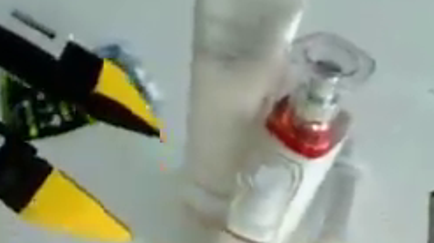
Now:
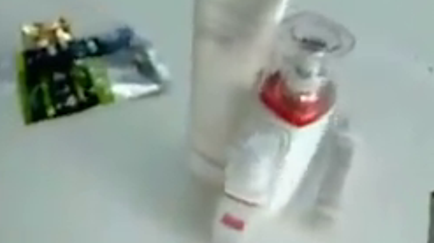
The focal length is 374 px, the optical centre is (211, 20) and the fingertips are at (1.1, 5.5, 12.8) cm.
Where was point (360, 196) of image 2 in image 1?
[365, 228]
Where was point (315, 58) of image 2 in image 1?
[329, 84]
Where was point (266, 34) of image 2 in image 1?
[275, 55]
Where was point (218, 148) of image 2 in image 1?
[220, 179]
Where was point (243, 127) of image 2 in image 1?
[248, 157]
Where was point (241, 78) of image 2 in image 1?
[246, 102]
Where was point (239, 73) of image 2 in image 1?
[244, 97]
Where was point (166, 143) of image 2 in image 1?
[159, 171]
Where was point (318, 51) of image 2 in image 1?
[333, 76]
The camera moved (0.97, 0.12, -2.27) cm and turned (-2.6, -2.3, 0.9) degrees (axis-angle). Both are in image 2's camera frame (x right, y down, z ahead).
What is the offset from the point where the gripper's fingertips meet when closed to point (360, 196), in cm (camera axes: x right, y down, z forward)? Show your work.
Same point in image 1: (365, 228)
Lens distortion: too large to triangulate
Estimated depth ≈ 27.9 cm
Right of the camera ≈ 12.8 cm
Down from the camera ≈ 15.2 cm
Offset = (right, down, depth) - fingertips = (12.8, 15.2, 27.9) - (1.1, 5.5, 12.8) = (11.7, 9.7, 15.1) cm
Would closing now pinch that exact spot? no
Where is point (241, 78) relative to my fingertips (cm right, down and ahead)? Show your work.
Same point in image 1: (246, 102)
Lens distortion: small
With the camera's turn undone = (246, 102) rotated by (2.6, 2.3, -0.9) degrees = (262, 84)
Shift in x = 262 - 241 = 21 px
Pixels from centre = 262 - 211 = 51 px
Depth = (focal length × move right - pixels from centre × move ahead) / shift = (374 × 0.97 - 51 × (-2.27)) / 21 = (362.78 - (-115.77)) / 21 = 478.55 / 21 = 22.8 cm
Right of the camera = (x - centre x) × depth / focal length = (241 - 211) × 22.8 / 374 = 1.8 cm
Down from the camera = (y - centre y) × depth / focal length = (78 - 20) × 22.8 / 374 = 3.5 cm
Offset = (right, down, depth) - fingertips = (1.8, 3.5, 22.8) - (1.1, 5.5, 12.8) = (0.7, -2.0, 10.0) cm
Would closing now pinch that exact spot? no
